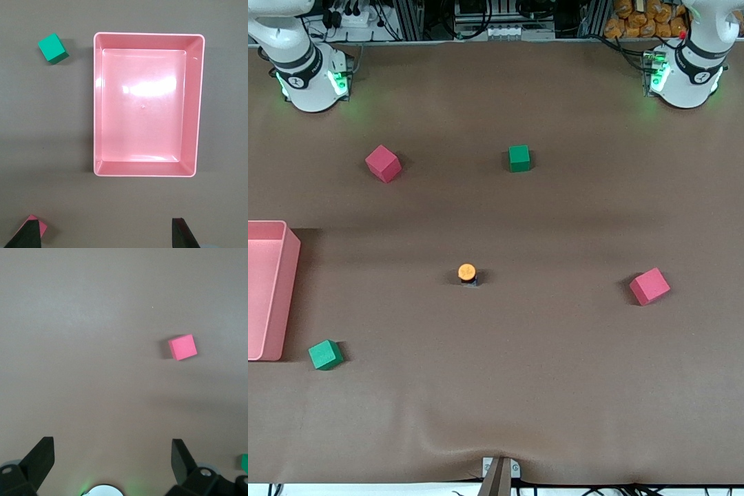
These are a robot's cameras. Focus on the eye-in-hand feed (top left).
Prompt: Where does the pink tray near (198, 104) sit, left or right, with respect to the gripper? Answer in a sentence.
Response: To grasp the pink tray near (198, 104), the jaws have to slide right.

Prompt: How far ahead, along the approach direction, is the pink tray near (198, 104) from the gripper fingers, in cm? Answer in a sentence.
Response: The gripper's remaining advance to be level with the pink tray near (198, 104) is 37.0 cm.

